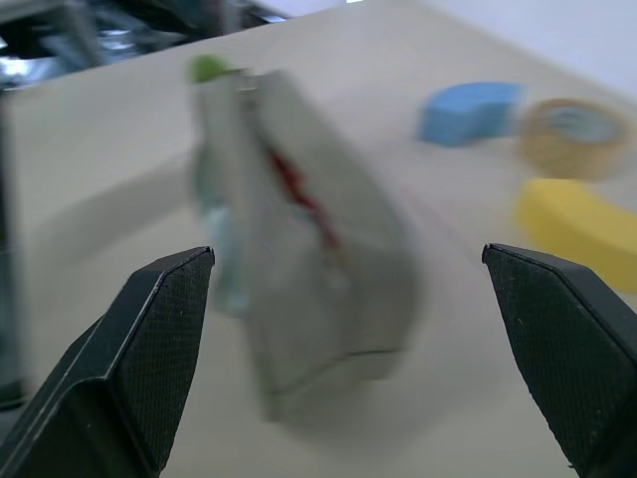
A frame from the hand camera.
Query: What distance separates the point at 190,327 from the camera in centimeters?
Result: 8.5 cm
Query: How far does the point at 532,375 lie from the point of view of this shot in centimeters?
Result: 8.0 cm
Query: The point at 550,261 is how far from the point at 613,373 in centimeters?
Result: 2.7 cm
